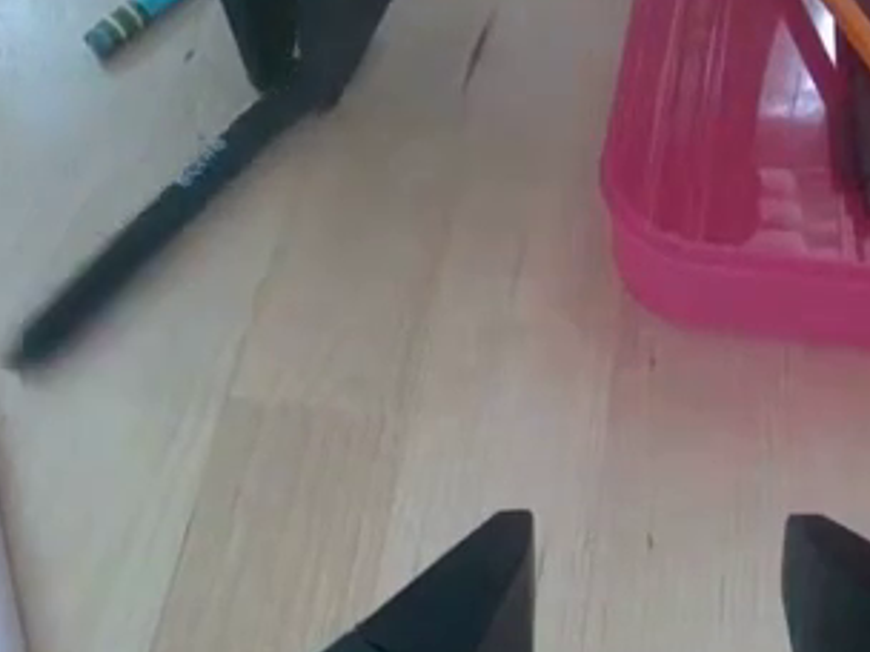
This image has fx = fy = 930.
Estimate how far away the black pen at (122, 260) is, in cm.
25.3
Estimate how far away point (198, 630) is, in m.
0.199
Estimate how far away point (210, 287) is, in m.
0.241
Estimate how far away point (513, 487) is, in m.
0.213
